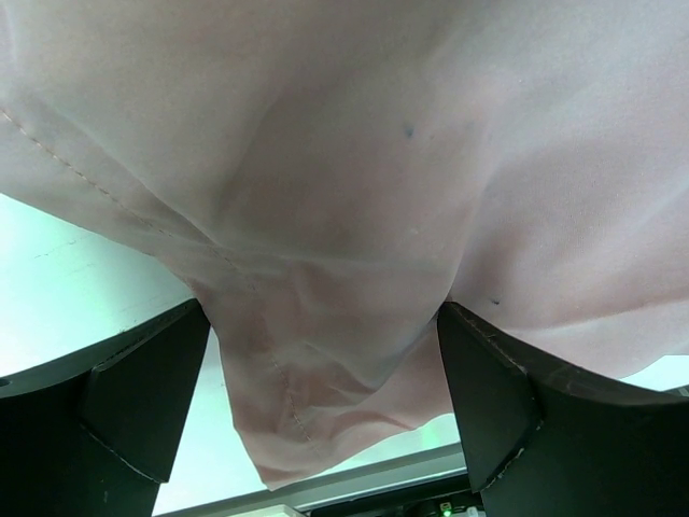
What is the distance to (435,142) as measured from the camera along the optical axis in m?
0.10

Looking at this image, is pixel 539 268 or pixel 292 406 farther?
pixel 292 406

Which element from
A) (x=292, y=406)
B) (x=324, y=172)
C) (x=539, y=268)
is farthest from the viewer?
(x=292, y=406)

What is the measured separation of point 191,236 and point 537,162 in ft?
0.32

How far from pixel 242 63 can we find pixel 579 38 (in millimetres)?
74

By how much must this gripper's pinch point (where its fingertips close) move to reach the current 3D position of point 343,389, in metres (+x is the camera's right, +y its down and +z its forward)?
(0.008, 0.031, 0.009)

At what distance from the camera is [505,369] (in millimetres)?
89

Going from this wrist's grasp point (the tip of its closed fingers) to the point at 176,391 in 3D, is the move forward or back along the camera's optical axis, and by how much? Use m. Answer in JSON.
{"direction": "back", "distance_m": 0.027}

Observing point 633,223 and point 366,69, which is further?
point 633,223

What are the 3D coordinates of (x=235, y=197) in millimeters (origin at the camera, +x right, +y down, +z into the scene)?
(-27, -17, 111)

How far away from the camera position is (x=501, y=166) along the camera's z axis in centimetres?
11.4

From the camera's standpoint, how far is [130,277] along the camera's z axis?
13.6 centimetres

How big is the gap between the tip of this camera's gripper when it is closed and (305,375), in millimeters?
26

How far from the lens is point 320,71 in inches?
3.68

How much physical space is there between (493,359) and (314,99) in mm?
72

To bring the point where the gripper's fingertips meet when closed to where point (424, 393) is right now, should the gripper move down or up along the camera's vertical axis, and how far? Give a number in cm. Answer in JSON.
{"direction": "down", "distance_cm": 3.6}

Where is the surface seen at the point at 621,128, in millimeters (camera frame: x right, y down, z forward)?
(74, -35, 109)

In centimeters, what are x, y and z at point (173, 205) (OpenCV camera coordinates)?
(-4.3, -1.5, 11.1)

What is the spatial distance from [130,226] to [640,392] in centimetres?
12.1

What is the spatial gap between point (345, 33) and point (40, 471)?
0.10 meters

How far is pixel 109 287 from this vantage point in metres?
0.14

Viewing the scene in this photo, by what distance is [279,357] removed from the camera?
0.15 meters

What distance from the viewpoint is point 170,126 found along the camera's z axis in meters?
0.10

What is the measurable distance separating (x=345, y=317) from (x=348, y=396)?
1.59 inches

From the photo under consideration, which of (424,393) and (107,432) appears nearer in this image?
(107,432)

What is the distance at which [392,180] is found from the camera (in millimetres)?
110

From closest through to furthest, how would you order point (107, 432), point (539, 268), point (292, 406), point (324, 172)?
point (107, 432) → point (324, 172) → point (539, 268) → point (292, 406)
